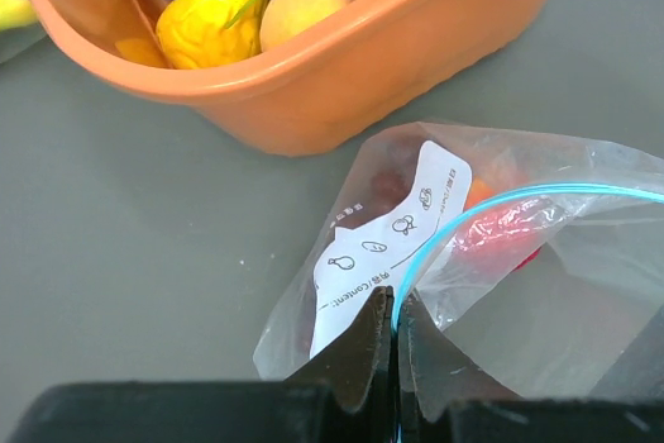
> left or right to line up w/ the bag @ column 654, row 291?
Right, judging by the image.
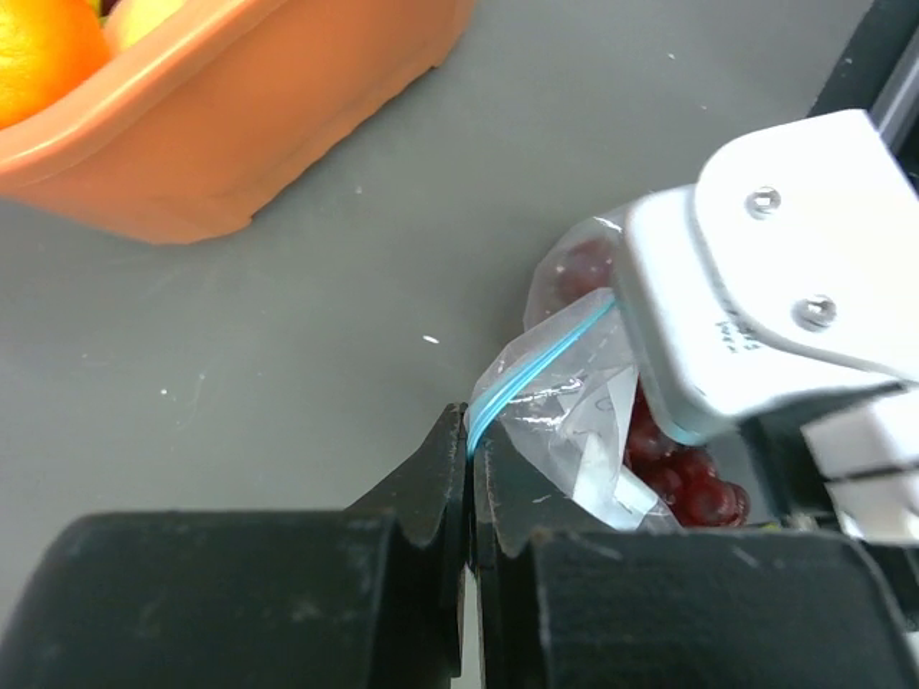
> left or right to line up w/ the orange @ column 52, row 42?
Left, judging by the image.
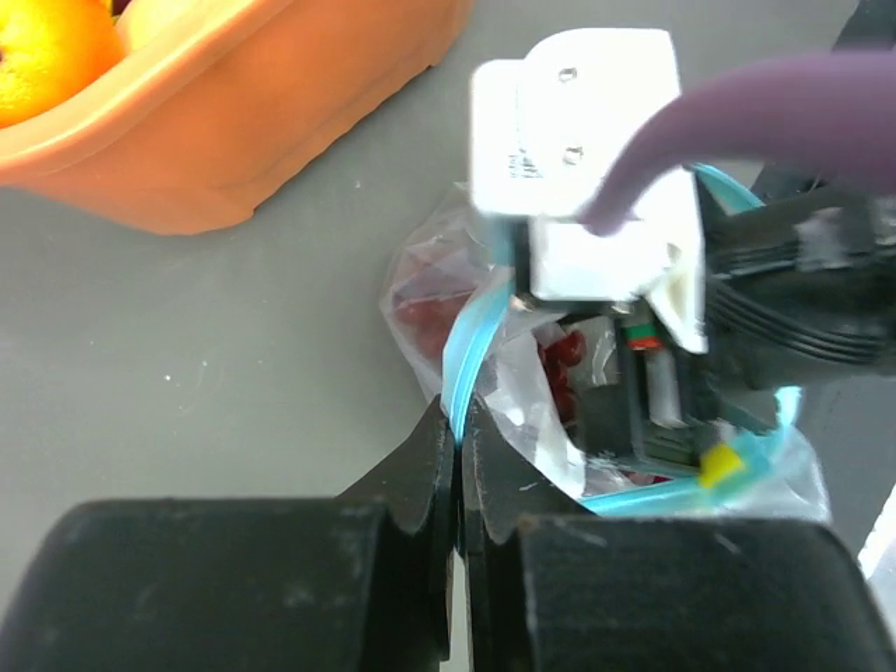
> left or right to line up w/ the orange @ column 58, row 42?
Left, judging by the image.
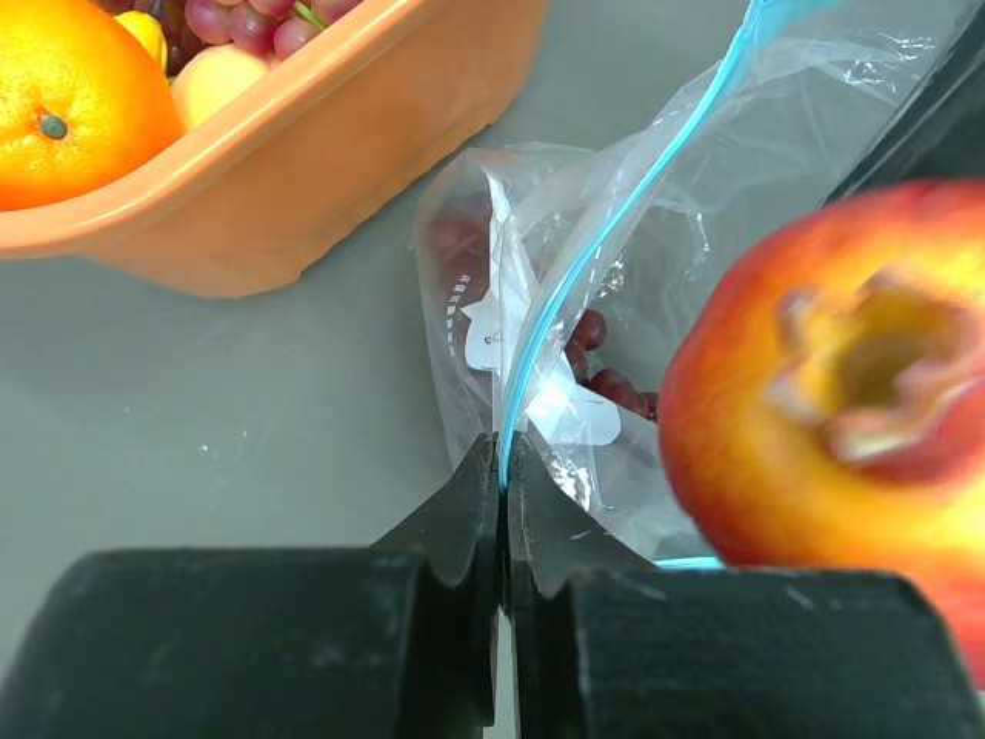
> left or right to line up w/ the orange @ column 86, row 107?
Left, judging by the image.
